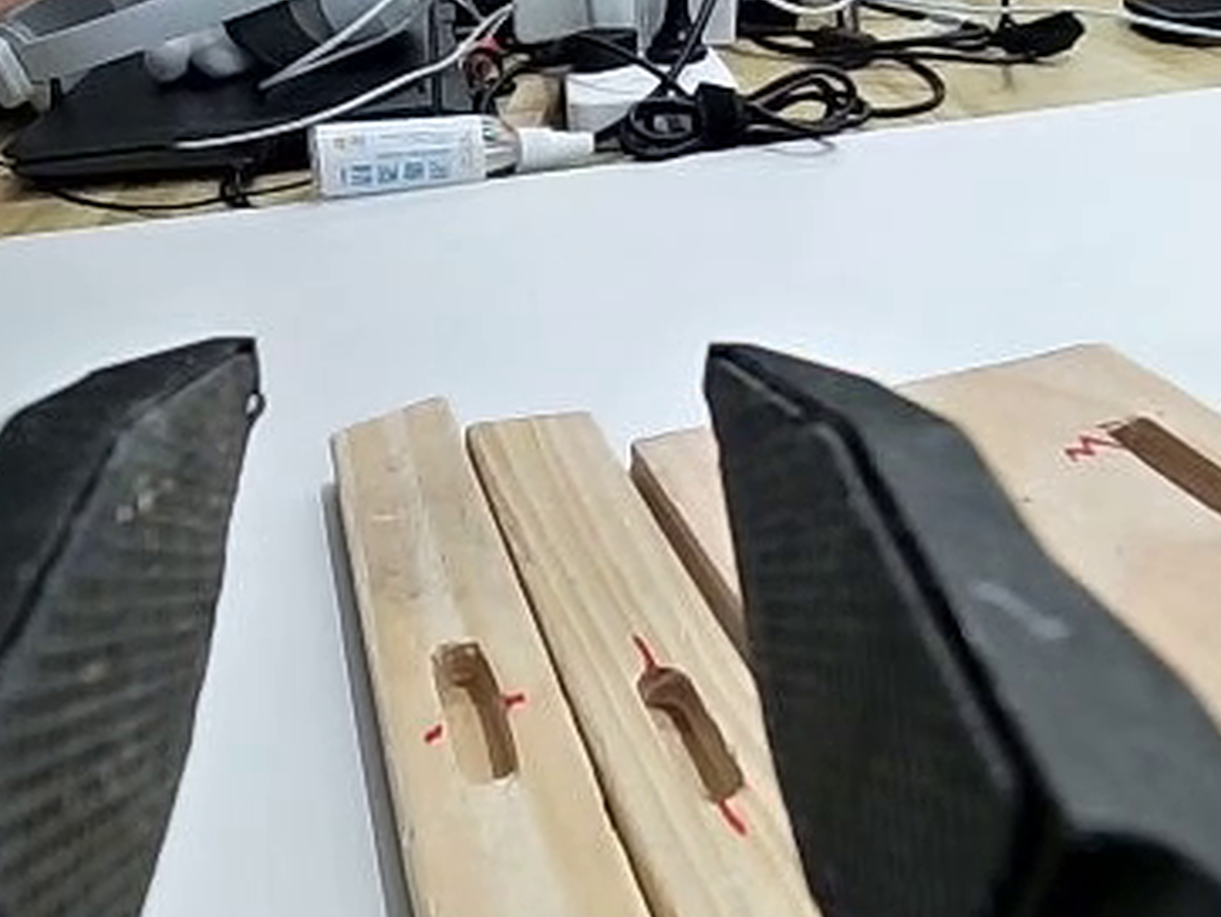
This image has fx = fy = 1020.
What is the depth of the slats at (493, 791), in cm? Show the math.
Actual span ≈ 3.6 cm
Opposite edges: (394, 830), (589, 755)
Apparent span = √((589 - 394)² + (830 - 755)²) = 209 px
Distance = focal length · actual span / apparent span = 1020 · 3.6 / 209 = 17.6 cm
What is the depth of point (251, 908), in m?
0.185
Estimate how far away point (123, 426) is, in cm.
7.4
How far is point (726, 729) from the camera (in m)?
0.183
